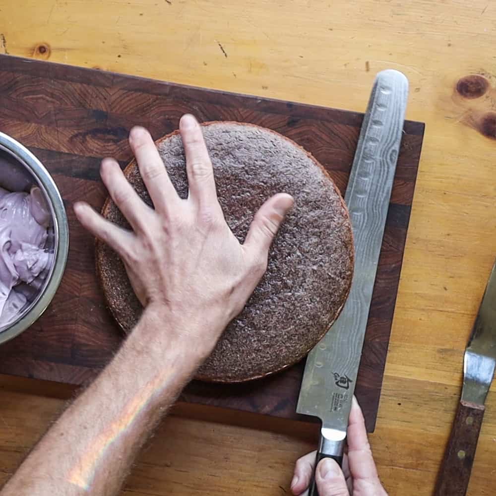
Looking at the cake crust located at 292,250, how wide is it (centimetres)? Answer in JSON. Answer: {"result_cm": 21.7}
